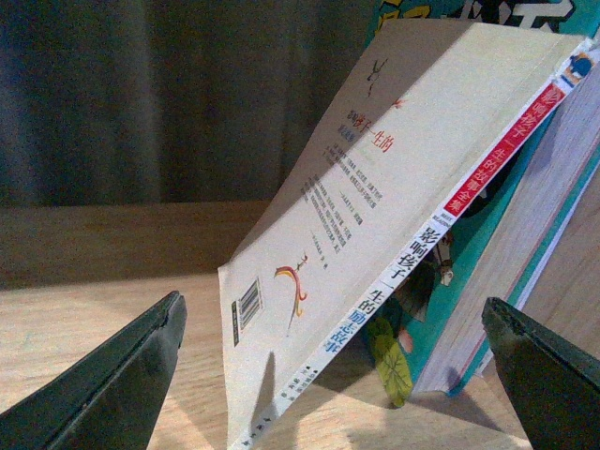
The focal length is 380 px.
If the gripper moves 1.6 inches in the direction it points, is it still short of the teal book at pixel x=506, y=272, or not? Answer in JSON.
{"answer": true}
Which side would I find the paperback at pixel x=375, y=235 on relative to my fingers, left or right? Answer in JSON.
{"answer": "right"}
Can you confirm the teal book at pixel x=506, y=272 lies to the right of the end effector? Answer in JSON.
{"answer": true}
